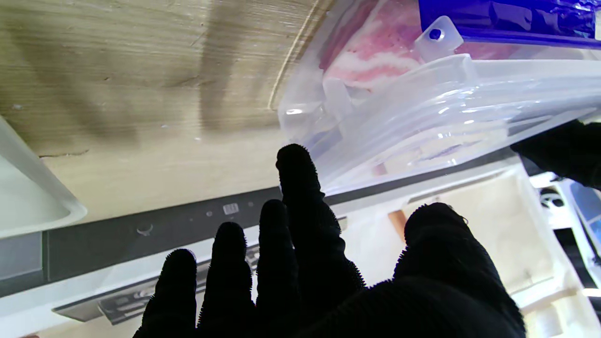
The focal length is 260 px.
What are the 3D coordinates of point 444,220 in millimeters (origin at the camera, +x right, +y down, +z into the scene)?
(46, 15, 76)

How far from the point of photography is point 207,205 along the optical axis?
1.495 feet

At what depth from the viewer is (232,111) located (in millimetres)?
191

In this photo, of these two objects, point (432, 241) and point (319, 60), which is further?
point (319, 60)

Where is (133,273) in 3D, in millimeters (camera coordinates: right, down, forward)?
(-230, 150, 371)

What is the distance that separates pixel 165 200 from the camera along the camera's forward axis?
381 millimetres

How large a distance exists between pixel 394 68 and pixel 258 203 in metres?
0.389

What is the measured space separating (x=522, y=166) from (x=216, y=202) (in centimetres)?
92.4

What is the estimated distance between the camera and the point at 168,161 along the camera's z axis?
0.820 feet

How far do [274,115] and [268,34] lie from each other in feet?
0.293

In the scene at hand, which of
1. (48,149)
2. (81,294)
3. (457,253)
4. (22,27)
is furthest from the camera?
(81,294)

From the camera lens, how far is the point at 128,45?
0.374 feet

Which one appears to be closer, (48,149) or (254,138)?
(48,149)

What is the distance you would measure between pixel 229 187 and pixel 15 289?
0.296 metres

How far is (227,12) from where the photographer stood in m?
0.113

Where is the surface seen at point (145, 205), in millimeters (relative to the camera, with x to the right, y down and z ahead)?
(-216, 52, 380)

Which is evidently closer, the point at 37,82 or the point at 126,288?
the point at 37,82

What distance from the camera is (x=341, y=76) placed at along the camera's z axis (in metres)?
0.149

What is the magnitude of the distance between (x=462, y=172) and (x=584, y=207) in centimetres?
84.7

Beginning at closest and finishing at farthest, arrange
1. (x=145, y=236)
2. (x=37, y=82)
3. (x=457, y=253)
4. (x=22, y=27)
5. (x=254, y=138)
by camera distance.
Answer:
(x=457, y=253), (x=22, y=27), (x=37, y=82), (x=254, y=138), (x=145, y=236)

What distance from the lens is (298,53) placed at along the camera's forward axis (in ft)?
0.496

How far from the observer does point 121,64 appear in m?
0.122

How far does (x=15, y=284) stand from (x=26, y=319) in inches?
1.91
